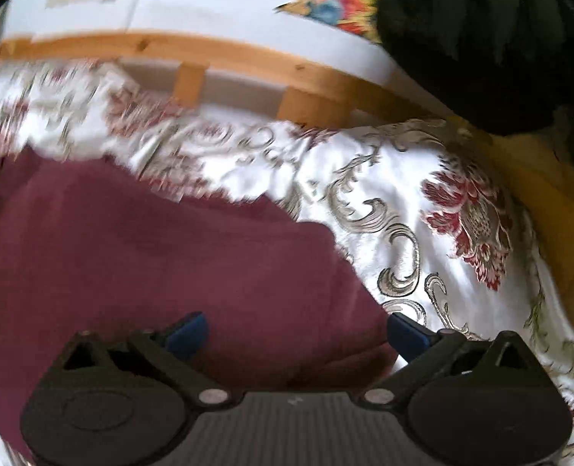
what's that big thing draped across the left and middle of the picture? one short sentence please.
it's a piece of maroon cloth that looks like a garment.

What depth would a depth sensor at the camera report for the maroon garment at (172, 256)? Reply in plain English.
It's about 8.2 inches away.

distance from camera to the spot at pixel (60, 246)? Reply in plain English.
Somewhere near 7.0 inches.

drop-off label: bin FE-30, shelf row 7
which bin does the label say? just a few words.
bin FE-30

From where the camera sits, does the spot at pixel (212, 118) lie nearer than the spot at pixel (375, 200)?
Nope

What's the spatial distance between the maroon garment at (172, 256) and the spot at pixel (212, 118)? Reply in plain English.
approx 13.2 inches

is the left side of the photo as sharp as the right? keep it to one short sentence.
no, the left side looks blurrier while the pattern on the right is fairly clear.

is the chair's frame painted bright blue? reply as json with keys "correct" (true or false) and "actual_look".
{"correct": false, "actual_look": "light brown wood"}

